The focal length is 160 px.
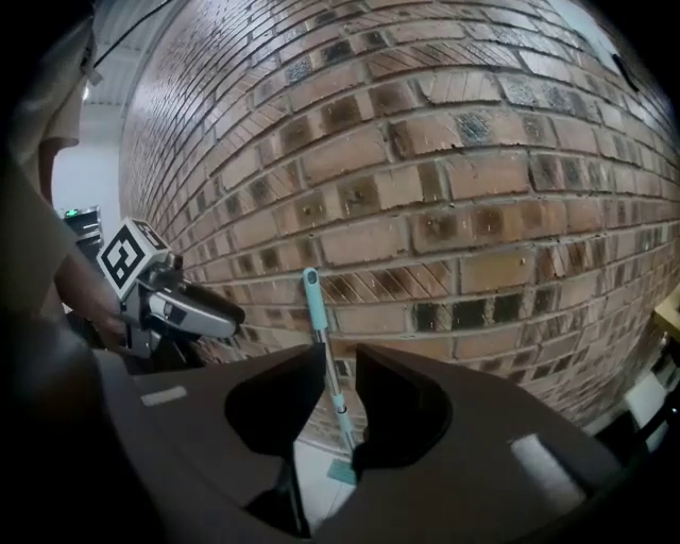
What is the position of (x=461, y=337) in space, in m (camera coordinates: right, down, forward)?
(0.186, 0.108, 0.201)

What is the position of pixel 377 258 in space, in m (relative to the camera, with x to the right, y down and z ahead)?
(0.050, -0.011, 0.212)

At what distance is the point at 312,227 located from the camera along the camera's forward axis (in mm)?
230

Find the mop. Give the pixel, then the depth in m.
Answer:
[313, 303], 0.243 m

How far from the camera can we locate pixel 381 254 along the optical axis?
8.18 inches

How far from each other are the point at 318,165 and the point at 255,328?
0.390m

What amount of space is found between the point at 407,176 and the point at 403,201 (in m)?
0.030

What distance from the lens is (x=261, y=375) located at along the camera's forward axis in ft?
0.176

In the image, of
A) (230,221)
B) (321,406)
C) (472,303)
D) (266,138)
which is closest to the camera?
(472,303)

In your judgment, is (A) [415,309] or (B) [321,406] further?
(B) [321,406]

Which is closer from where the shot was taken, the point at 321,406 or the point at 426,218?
the point at 426,218

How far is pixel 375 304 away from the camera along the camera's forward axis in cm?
23.3

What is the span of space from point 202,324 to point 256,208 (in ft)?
0.661

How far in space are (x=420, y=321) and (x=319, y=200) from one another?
0.748 ft

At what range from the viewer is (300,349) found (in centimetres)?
8.8

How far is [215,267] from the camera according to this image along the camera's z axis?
1.172 feet

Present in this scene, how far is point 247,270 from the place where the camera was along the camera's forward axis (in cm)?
31.1

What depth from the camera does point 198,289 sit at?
0.606 feet
